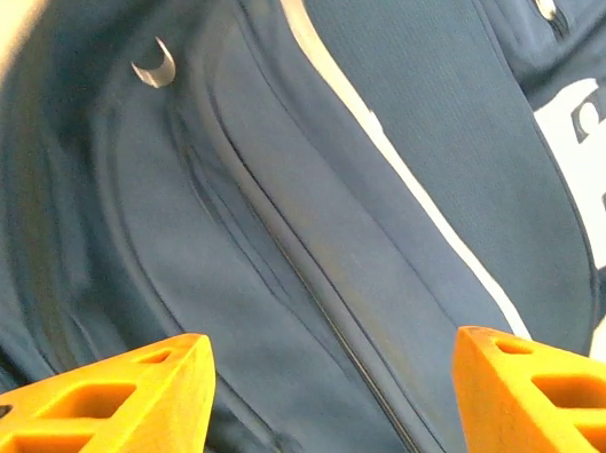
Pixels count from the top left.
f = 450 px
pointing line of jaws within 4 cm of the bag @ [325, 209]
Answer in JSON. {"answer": true}
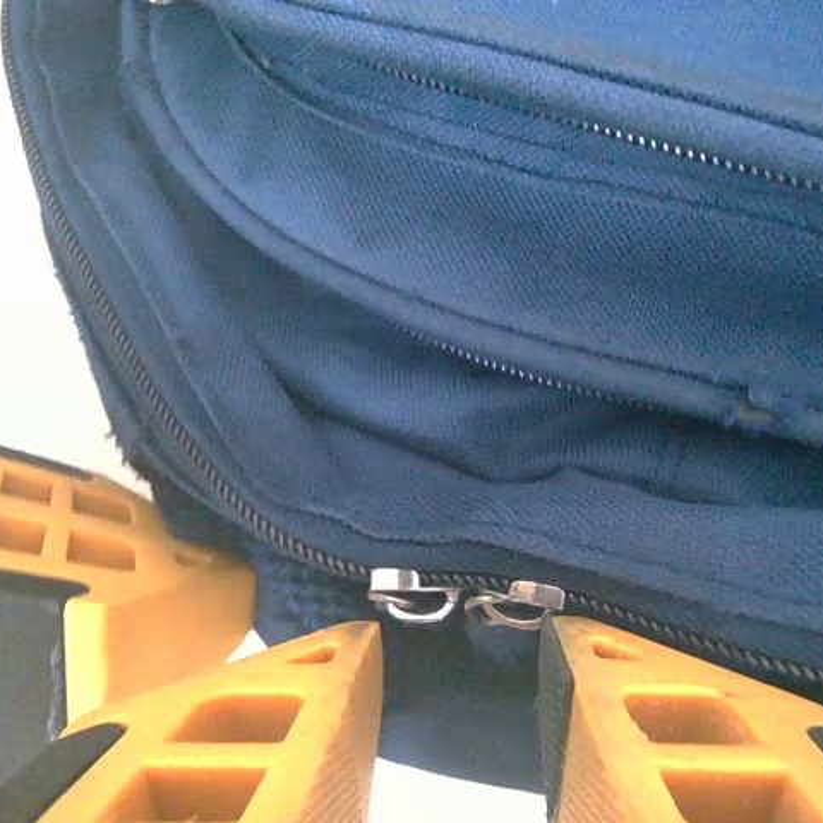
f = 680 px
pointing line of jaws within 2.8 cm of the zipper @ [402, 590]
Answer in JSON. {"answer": true}
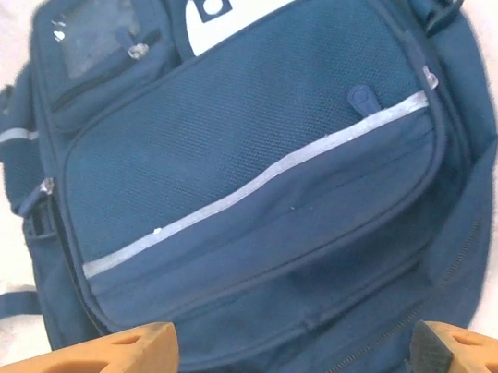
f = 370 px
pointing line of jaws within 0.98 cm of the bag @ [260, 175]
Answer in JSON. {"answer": false}
